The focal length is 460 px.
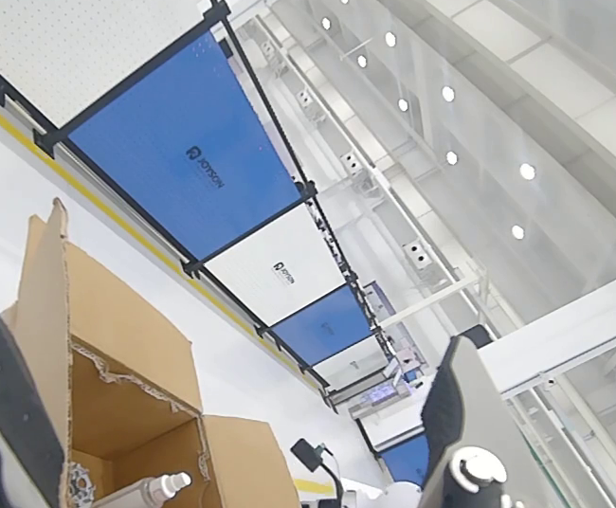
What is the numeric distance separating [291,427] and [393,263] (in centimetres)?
438.1

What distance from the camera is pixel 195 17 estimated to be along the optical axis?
2.25m

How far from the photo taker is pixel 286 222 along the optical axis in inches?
137.34

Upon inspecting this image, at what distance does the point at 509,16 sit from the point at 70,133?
6.19m

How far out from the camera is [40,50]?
199.1cm

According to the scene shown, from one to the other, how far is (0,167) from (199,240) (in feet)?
5.16

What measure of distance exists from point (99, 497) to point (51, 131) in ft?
7.35

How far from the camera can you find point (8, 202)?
172.3 centimetres

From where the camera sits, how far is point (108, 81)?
223.8cm

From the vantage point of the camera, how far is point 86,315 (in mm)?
443

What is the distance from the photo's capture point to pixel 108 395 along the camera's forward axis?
48.0 cm

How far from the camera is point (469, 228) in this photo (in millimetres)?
7794

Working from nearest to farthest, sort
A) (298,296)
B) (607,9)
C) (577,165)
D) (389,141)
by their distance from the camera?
(298,296), (607,9), (577,165), (389,141)

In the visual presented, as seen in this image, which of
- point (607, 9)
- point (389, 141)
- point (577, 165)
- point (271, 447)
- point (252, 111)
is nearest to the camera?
point (271, 447)

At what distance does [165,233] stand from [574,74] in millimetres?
5622

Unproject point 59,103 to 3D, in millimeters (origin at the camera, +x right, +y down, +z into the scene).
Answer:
(-1231, -766, 2181)

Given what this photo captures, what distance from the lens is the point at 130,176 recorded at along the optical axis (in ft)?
8.67

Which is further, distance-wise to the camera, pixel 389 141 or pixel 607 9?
pixel 389 141

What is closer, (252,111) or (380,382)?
(252,111)

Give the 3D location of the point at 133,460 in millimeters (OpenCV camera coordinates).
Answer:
(-238, 285, 568)

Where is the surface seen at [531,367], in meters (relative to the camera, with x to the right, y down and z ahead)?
(2.462, 1.269, 5.328)

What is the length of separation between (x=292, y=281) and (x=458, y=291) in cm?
434.1
